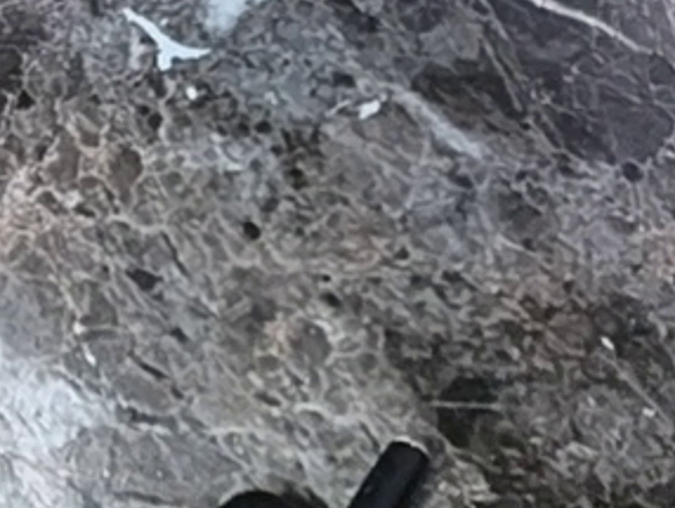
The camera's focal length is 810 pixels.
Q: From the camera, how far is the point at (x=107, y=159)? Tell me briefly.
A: The point at (x=107, y=159) sits about 0.123 metres away.
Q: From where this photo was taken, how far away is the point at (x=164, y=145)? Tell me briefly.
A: Maybe 0.123 metres.
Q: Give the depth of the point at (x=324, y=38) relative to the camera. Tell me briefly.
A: 0.129 metres from the camera.
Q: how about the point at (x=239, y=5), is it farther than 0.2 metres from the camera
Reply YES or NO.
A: NO.
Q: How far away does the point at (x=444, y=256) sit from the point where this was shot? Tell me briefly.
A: It's 0.117 metres away.
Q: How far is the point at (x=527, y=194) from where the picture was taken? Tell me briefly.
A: 0.120 metres, roughly.
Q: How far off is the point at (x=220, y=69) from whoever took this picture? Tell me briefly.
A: It's 0.128 metres away.
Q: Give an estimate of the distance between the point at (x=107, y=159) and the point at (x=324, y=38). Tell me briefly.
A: ~0.040 metres
